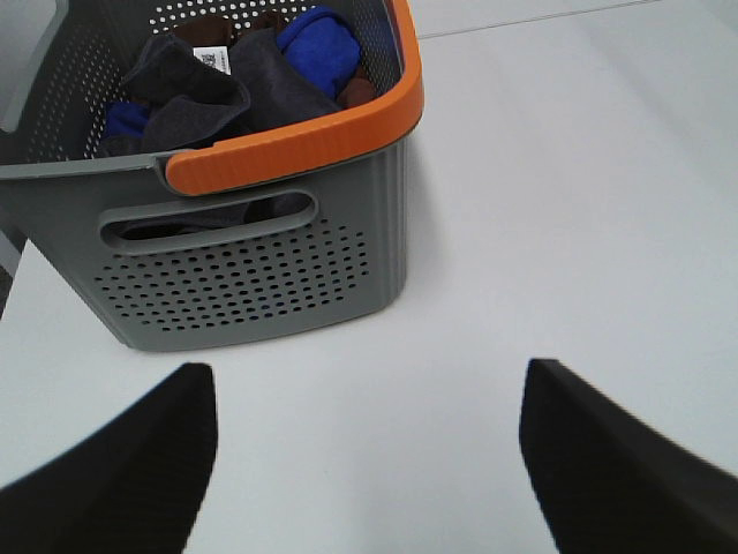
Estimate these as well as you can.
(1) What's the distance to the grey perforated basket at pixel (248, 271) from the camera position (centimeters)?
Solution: 36.0
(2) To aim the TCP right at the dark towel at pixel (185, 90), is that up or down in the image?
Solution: up
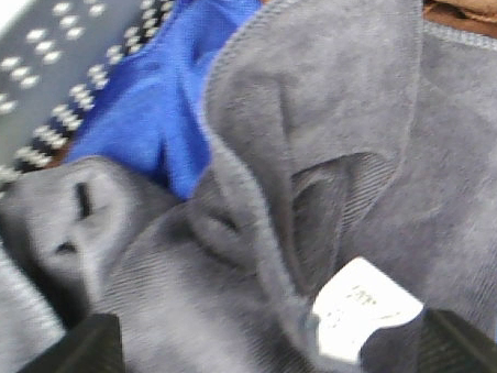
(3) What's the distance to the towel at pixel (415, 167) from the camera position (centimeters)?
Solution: 22.1
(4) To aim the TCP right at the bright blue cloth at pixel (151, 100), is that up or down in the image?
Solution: up
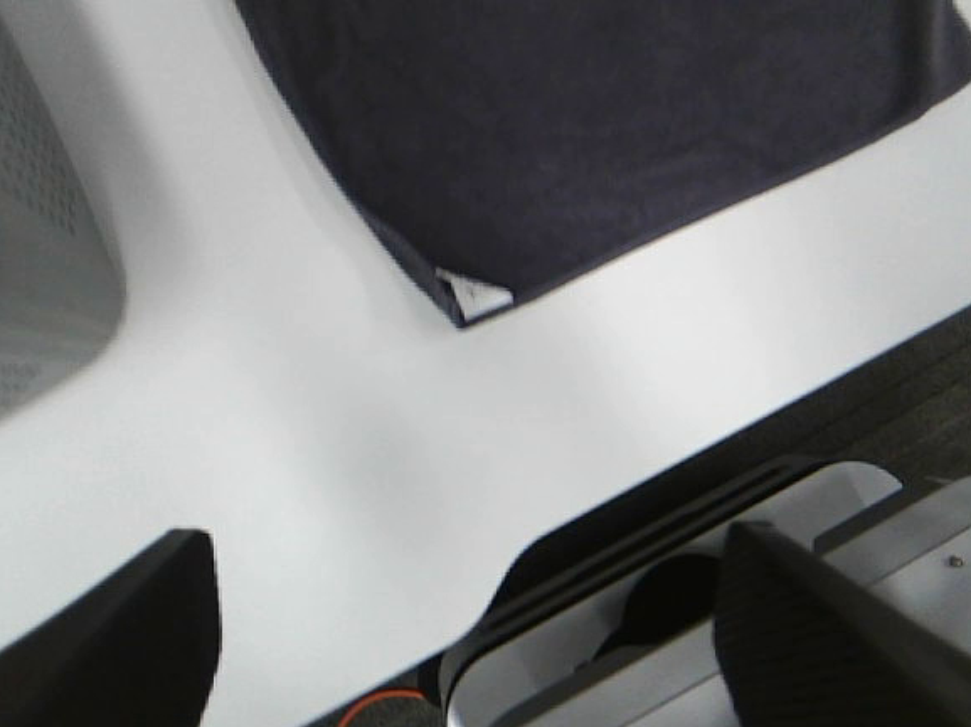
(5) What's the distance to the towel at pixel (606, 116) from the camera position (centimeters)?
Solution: 41.1
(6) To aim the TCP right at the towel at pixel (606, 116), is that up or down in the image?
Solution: up
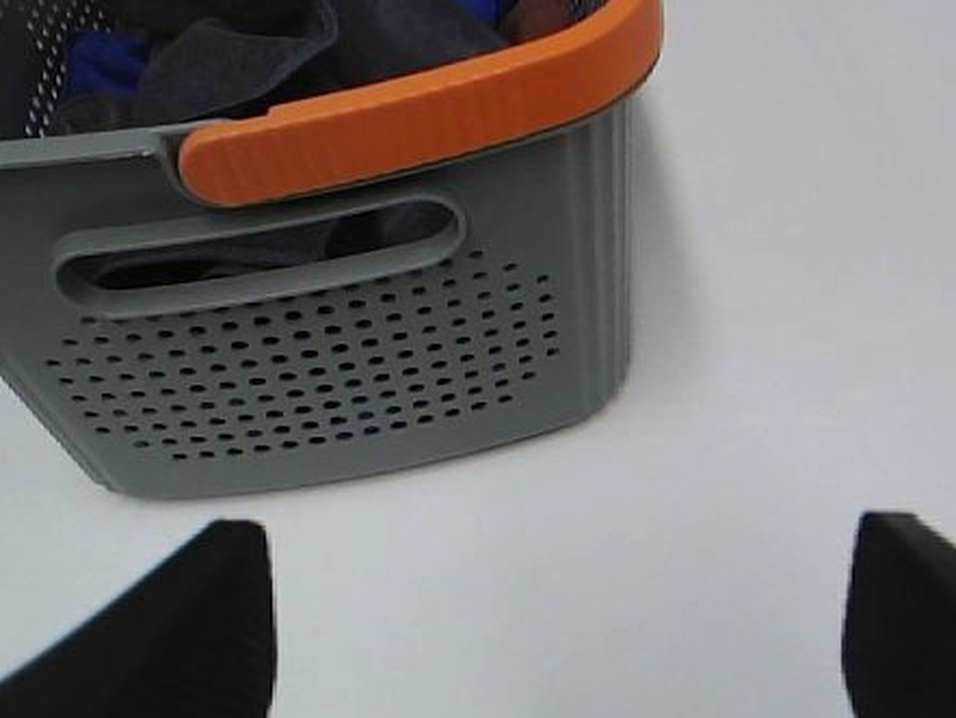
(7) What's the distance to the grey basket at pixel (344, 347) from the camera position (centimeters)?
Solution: 36.0
